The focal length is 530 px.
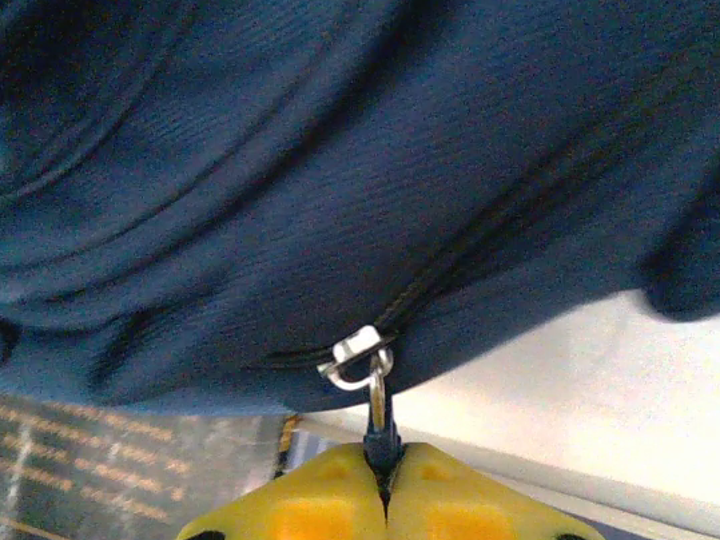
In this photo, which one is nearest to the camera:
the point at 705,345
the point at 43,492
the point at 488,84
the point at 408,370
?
the point at 488,84

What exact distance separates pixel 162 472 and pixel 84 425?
24mm

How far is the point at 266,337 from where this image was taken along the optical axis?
0.231 ft

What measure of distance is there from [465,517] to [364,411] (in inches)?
2.77

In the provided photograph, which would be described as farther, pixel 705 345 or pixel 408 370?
pixel 705 345

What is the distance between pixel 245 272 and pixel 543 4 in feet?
0.14

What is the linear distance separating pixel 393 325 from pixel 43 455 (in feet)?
0.40

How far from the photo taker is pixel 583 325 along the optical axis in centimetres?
12.7

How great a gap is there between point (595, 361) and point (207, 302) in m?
0.10

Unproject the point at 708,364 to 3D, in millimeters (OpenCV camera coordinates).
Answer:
(84, 23, 121)

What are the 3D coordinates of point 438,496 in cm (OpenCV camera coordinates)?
(1.1, 3.1, 7.1)

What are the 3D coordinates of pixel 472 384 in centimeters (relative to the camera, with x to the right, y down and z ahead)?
(2.9, 3.0, 13.3)

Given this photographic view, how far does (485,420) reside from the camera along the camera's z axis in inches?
5.24

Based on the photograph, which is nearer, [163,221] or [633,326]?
[163,221]

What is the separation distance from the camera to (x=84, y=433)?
0.459ft

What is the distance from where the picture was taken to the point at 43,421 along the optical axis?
14.2 centimetres

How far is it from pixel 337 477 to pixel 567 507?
0.261 ft

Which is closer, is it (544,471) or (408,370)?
(408,370)

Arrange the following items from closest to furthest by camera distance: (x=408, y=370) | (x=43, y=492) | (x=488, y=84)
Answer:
(x=488, y=84), (x=408, y=370), (x=43, y=492)

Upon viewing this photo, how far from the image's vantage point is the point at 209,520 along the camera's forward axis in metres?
0.07

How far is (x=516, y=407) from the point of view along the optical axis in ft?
0.43

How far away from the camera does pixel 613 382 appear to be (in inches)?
4.96

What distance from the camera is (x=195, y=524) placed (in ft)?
0.22
